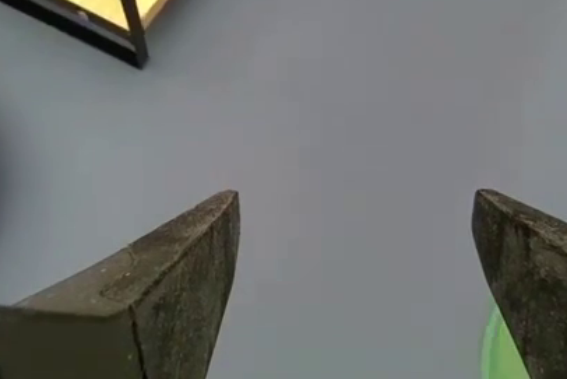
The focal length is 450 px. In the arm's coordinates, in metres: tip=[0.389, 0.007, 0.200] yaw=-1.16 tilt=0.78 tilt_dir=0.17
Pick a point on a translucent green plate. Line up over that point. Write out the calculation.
Translucent green plate: pixel (503, 361)
Going straight down, the gripper lands at: (271, 285)
Error right in the image ≈ 0.157 m
Error up in the image ≈ -0.047 m
Image right, in the arm's axes = (cos(yaw), sin(yaw)) = (cos(-1.16), sin(-1.16)) = (0.399, -0.917)
Image up, in the arm's axes = (-sin(yaw), cos(yaw)) = (0.917, 0.399)
Move = error right × image right + error up × image up = 0.157 × (0.399, -0.917) + (-0.047) × (0.917, 0.399) = (0.020, -0.163) m
Target = tip + move = (0.389, 0.007) + (0.020, -0.163) = (0.409, -0.156) m
Distance to move = √(0.020² + (-0.163)²) = 0.164 m
Lined up to begin with (within 0.02 m)? 0.164 ≥ 0.02, so no
